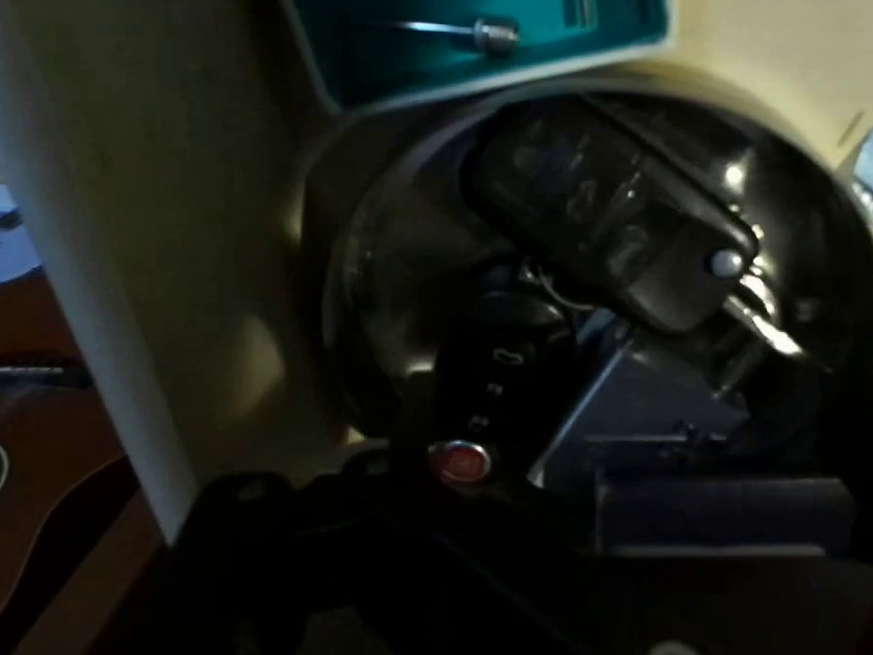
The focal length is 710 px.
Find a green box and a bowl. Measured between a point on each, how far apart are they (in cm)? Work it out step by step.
Green box: at (419, 62), depth ~ 14.6 cm
Bowl: at (410, 212), depth ~ 16.6 cm
Difference across the image ~ 2.8 cm
Depth difference = 16.6 - 14.6 = 2.0 cm
Straight-line distance = sqrt(difference across the image**2 + depth difference**2) = sqrt(2.8**2 + 2.0**2) = 3.4 cm
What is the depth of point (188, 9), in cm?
12.1
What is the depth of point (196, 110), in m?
0.125
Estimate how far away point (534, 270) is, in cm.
16.6
